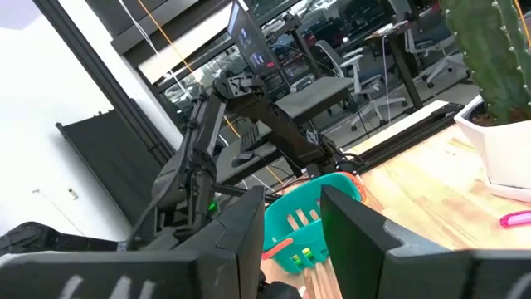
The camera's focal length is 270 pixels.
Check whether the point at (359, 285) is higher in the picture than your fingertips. No
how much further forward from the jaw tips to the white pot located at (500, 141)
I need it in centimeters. ~25.7cm
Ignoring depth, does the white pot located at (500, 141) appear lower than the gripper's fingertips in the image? No
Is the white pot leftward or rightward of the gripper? Right
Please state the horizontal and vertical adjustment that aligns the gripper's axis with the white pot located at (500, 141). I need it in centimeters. 30.9cm to the right, 6.5cm down
